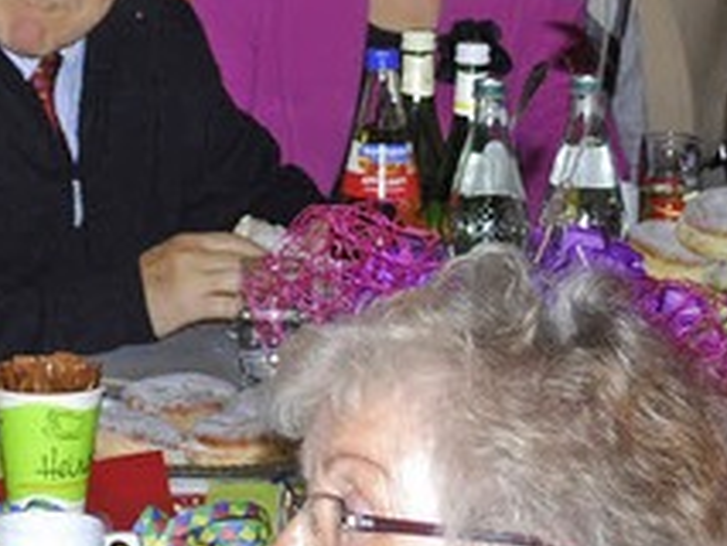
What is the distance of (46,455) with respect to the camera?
2.95m

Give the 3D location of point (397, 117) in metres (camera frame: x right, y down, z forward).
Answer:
(0.04, -0.19, 4.11)

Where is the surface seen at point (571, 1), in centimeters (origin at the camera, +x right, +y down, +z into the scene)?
(30, -39, 487)

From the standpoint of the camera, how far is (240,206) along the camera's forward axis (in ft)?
13.8

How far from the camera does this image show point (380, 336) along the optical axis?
2.14 meters

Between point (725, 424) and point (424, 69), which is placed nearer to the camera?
point (725, 424)

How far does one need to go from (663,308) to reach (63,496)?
684mm

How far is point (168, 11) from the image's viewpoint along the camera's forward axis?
4171 mm

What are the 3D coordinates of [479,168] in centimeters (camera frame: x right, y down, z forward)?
(13, -12, 389)

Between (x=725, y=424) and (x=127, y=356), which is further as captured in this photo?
(x=127, y=356)

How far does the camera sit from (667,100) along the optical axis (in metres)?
5.45

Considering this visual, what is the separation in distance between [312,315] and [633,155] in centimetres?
159

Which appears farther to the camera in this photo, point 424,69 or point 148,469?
point 424,69

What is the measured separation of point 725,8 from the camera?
6.70m

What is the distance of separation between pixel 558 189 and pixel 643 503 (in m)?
2.07

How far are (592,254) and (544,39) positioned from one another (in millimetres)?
1354

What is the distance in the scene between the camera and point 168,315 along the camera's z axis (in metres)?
3.70

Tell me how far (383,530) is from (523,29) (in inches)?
109

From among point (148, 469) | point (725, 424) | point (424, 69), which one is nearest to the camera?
point (725, 424)

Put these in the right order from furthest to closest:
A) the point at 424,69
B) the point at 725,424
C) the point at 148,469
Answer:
the point at 424,69
the point at 148,469
the point at 725,424

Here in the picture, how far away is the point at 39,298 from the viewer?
3687 millimetres

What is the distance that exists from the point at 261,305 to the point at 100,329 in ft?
0.94

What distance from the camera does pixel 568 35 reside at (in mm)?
4826
